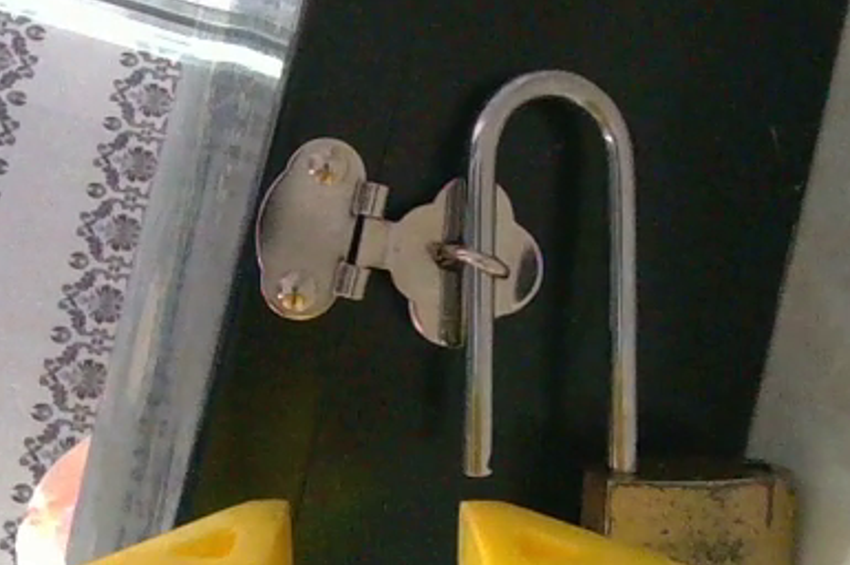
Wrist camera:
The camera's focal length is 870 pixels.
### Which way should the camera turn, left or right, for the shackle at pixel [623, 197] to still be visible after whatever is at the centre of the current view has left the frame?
right

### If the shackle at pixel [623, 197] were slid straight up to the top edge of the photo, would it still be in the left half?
no

